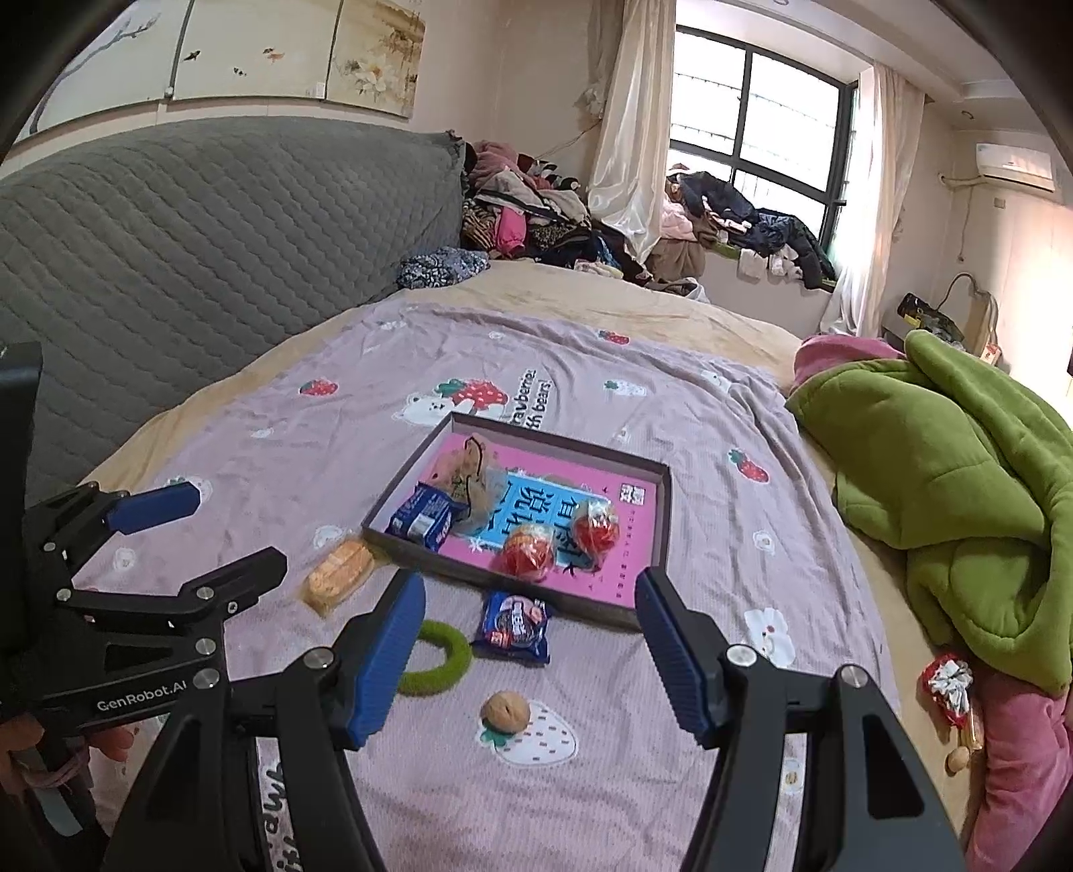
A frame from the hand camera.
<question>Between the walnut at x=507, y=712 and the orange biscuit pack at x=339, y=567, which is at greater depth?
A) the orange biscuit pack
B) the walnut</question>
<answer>A</answer>
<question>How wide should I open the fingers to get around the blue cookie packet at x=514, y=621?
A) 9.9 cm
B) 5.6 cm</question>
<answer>B</answer>
